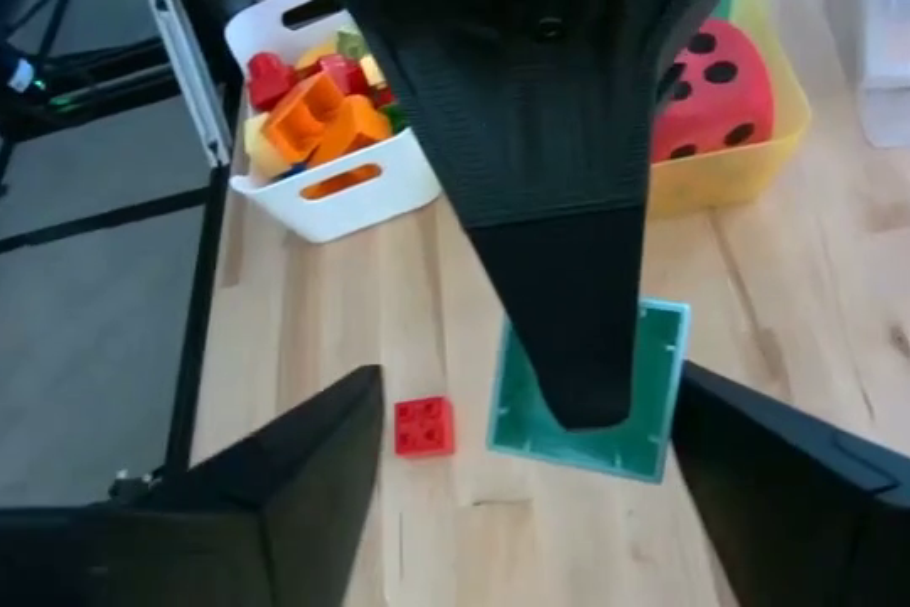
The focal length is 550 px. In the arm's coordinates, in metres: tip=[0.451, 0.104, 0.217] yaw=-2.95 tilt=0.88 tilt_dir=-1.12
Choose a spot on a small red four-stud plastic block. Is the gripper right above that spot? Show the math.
Small red four-stud plastic block: at (423, 415)
Where the gripper would land: (535, 394)
Error right in the image: about -0.109 m
Error up in the image: about 0.057 m (as if seen from straight overhead; perspective puts the point's pixel below the landing spot)
Image right, in the arm's axes = (cos(yaw), sin(yaw)) = (cos(-2.95), sin(-2.95)) = (-0.982, -0.190)
Image up, in the arm's axes = (-sin(yaw), cos(yaw)) = (0.190, -0.982)
Move = error right * image right + error up * image up = -0.109 * (-0.982, -0.190) + 0.057 * (0.190, -0.982) = (0.118, -0.035) m
Goal = tip + move = (0.451, 0.104) + (0.118, -0.035) = (0.569, 0.069) m
Distance to move = sqrt(0.118^2 + (-0.035)^2) = 0.123 m
Lined up (within 0.02 m)? 0.123 >= 0.02, so no
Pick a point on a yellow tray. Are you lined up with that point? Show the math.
Yellow tray: at (723, 177)
Where the gripper would land: (535, 394)
Error right in the image: about 0.082 m
Error up in the image: about 0.181 m
Image right, in the arm's axes = (cos(yaw), sin(yaw)) = (cos(-2.95), sin(-2.95)) = (-0.982, -0.190)
Image up, in the arm's axes = (-sin(yaw), cos(yaw)) = (0.190, -0.982)
Move = error right * image right + error up * image up = 0.082 * (-0.982, -0.190) + 0.181 * (0.190, -0.982) = (-0.046, -0.193) m
Goal = tip + move = (0.451, 0.104) + (-0.046, -0.193) = (0.405, -0.089) m
Distance to move = sqrt((-0.046)^2 + (-0.193)^2) = 0.198 m
Lined up (within 0.02 m)? 0.198 >= 0.02, so no
